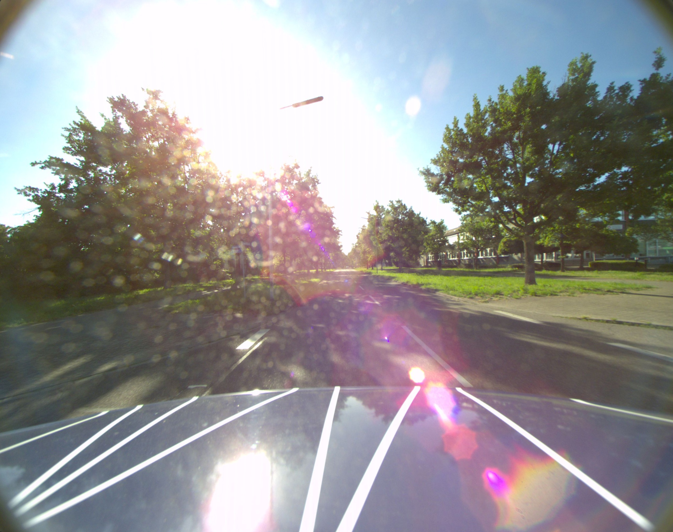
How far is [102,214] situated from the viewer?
1261 centimetres

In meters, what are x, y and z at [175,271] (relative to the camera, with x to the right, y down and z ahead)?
(-18.15, 0.37, 26.39)

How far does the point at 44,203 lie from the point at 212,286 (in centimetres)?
991

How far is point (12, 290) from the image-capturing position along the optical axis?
12.2m

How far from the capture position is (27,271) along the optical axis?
12.3 m

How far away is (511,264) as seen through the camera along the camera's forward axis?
3635 cm

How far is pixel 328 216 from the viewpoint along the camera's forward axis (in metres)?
22.8

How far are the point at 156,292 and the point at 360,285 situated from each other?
14.2 m

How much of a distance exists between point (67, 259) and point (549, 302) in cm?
2414

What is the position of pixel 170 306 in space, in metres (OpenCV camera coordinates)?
(-7.58, 1.73, 10.71)

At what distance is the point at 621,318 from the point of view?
251 inches

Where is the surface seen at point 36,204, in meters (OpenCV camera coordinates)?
(-14.02, -2.99, 11.00)

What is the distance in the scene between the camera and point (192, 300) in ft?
41.9

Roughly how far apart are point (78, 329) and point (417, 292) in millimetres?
14189

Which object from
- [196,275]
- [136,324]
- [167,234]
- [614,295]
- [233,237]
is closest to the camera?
[136,324]

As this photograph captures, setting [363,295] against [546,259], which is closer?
[363,295]

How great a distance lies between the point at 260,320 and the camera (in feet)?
25.6

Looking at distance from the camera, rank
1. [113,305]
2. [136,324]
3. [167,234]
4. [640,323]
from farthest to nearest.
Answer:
1. [167,234]
2. [113,305]
3. [136,324]
4. [640,323]

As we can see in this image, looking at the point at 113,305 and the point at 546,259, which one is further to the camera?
the point at 546,259

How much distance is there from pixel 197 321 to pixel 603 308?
1307cm

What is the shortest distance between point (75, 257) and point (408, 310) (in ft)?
59.1

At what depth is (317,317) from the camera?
805cm

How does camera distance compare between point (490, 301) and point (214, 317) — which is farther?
point (490, 301)
